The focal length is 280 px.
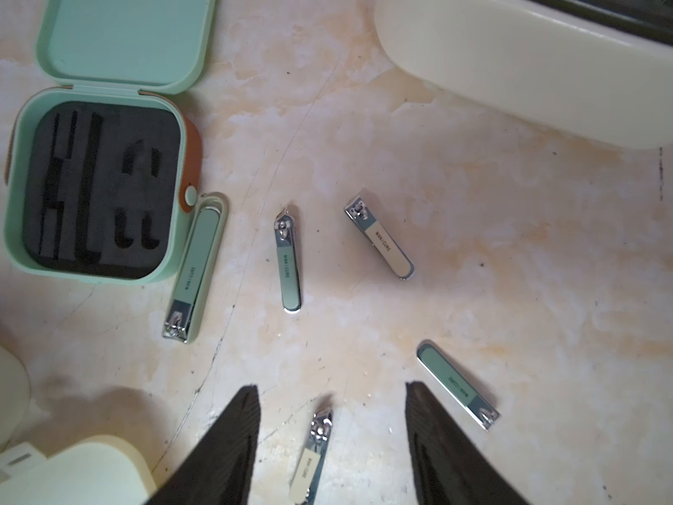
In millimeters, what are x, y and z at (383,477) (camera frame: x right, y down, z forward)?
(29, 129, 177)

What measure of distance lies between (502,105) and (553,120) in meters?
0.028

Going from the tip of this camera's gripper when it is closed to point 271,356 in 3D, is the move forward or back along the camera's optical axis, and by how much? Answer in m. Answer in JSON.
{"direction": "forward", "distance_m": 0.086}

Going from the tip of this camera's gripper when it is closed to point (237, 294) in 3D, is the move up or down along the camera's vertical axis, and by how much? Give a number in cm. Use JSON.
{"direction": "up", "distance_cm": 2.4}

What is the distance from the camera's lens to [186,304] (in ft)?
0.567

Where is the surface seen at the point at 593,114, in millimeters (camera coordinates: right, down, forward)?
(129, -65, 147)

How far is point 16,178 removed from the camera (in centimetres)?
17.0

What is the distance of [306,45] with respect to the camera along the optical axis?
0.638 feet

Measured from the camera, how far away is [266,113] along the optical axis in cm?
19.1

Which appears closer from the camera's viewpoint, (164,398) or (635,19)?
(635,19)

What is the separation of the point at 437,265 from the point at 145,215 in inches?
7.46

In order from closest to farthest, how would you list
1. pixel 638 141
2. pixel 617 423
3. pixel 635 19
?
pixel 635 19 < pixel 638 141 < pixel 617 423

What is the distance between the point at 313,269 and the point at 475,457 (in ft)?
0.426

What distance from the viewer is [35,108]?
0.171m

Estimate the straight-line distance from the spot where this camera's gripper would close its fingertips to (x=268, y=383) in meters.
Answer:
0.098

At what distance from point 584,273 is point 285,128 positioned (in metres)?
0.212

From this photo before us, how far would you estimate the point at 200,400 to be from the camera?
17.9cm

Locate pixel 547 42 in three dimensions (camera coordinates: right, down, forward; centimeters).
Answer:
(9.1, -8.5, 12.5)

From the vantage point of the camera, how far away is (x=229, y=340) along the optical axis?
0.595ft

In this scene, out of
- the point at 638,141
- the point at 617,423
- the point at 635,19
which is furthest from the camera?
the point at 617,423

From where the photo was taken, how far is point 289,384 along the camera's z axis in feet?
0.591

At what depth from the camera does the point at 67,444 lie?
0.580 ft

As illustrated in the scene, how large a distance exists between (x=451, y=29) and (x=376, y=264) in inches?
4.68

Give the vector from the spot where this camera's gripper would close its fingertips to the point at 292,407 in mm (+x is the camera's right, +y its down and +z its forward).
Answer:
(-25, 42, 83)

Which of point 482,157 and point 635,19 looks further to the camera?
point 482,157

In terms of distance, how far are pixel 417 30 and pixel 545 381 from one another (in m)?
0.200
